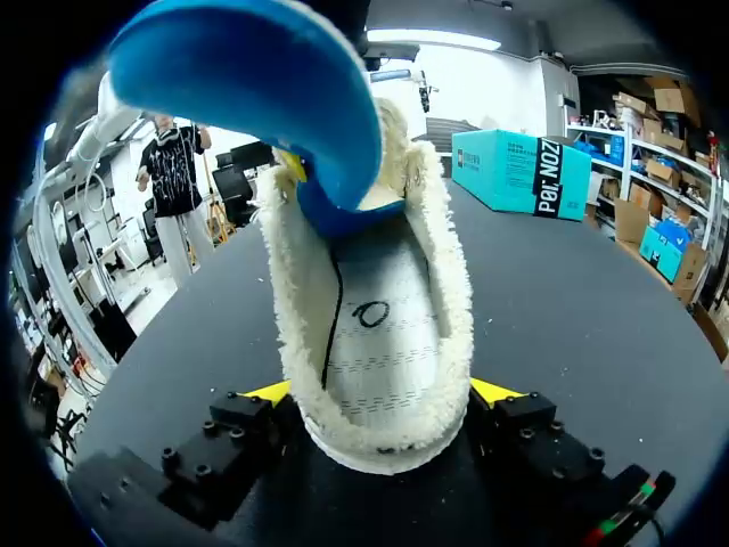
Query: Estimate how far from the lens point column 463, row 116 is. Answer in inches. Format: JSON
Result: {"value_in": 99.2}
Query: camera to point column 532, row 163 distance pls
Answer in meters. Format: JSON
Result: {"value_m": 0.300}
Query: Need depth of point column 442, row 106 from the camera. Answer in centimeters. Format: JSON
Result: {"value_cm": 246.4}
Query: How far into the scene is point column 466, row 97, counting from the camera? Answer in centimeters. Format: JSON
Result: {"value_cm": 233.0}
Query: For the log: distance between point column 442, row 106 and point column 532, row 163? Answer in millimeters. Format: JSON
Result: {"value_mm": 3203}
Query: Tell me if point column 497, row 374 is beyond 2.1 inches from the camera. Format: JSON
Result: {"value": true}
